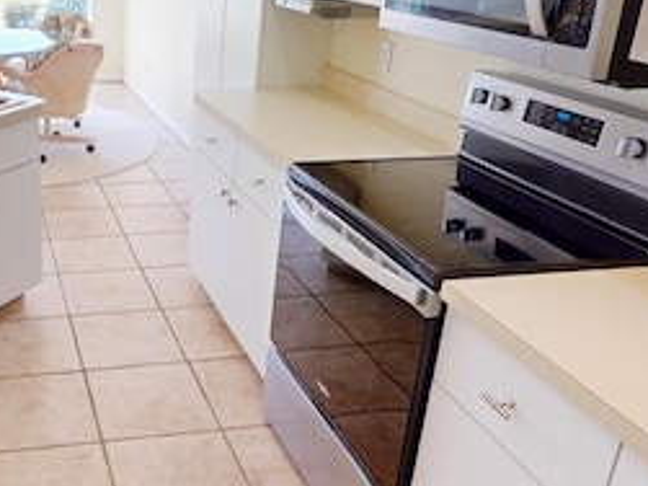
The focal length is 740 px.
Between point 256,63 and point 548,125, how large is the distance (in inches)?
53.9

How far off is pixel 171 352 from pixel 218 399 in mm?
323

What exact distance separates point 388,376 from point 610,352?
521 mm

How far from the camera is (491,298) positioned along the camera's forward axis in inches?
59.6

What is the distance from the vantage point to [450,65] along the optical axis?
2495 millimetres

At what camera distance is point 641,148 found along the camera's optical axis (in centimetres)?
175

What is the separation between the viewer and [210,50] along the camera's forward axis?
340cm

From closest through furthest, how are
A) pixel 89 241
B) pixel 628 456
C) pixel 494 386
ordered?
pixel 628 456
pixel 494 386
pixel 89 241

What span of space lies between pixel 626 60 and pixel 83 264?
2.57 metres

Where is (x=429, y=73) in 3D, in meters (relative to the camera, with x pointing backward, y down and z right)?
(-2.59, -0.56, 0.33)

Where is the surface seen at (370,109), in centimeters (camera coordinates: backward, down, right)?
(-289, -50, 15)

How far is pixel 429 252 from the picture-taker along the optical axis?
1.65m

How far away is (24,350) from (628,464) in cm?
213

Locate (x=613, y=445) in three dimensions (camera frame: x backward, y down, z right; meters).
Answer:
(-1.27, 0.30, 0.41)

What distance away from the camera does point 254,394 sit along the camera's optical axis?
8.76 feet

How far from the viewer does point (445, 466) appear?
1.66 meters

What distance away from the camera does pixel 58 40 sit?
561 cm

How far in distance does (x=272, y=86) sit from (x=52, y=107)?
246 cm

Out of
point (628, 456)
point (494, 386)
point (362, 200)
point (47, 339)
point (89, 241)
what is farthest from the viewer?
point (89, 241)

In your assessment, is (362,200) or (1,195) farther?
(1,195)

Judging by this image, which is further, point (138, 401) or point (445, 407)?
point (138, 401)

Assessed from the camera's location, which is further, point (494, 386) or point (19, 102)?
point (19, 102)

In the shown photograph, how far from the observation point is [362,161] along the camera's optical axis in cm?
223
